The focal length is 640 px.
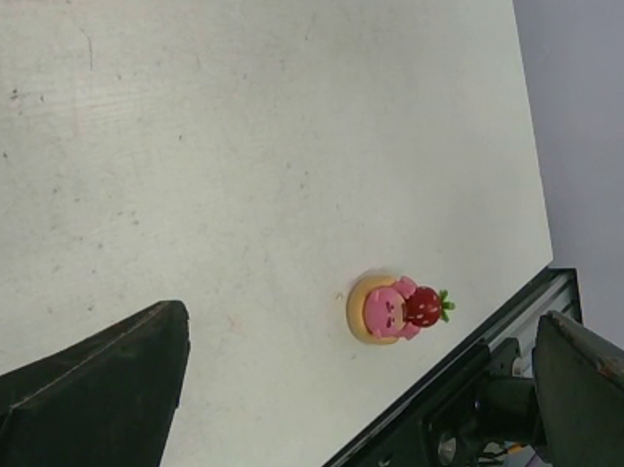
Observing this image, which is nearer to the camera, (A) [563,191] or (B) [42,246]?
(B) [42,246]

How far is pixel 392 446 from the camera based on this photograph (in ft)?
1.650

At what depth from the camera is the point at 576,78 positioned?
0.758 metres

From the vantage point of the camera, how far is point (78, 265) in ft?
1.049

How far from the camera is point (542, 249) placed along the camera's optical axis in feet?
2.518

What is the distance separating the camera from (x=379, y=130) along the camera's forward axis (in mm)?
515

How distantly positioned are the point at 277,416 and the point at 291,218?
0.426 ft

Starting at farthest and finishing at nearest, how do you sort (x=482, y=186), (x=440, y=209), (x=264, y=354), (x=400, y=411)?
(x=482, y=186) > (x=440, y=209) > (x=400, y=411) > (x=264, y=354)

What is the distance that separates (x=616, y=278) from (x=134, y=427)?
788mm

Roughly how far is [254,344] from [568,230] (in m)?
0.558

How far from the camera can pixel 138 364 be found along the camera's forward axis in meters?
0.124

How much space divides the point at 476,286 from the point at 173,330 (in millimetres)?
524

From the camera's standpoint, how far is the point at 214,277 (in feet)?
1.249

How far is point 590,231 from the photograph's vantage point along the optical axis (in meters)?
0.791

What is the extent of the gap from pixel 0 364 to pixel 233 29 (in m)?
0.233

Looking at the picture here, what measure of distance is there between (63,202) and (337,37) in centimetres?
25.2

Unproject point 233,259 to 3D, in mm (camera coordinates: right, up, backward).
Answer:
(-47, -16, -393)

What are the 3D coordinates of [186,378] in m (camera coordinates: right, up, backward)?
(-0.069, -0.082, -0.363)

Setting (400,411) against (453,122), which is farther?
(453,122)

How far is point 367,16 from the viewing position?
512mm

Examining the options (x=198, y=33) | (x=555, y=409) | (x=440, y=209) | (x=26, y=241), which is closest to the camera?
(x=555, y=409)

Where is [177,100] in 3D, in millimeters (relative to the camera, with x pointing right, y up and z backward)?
(-75, 74, -369)
